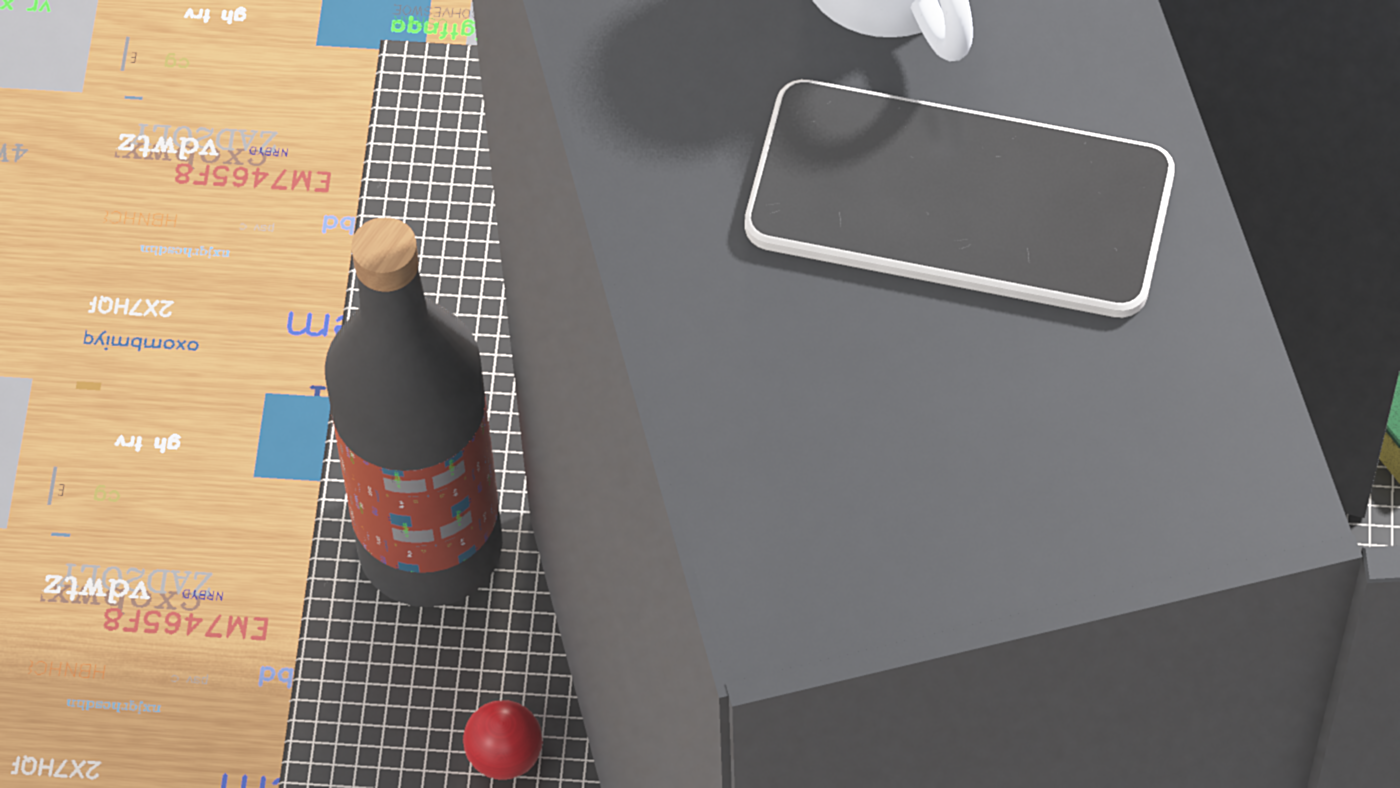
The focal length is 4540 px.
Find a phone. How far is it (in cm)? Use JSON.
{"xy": [960, 198], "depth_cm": 163.7}
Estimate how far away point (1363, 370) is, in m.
2.23
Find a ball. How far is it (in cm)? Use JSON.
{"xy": [502, 739], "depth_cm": 226.3}
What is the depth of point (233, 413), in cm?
309.5
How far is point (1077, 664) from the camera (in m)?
1.59
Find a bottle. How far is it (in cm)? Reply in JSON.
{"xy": [412, 430], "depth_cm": 217.8}
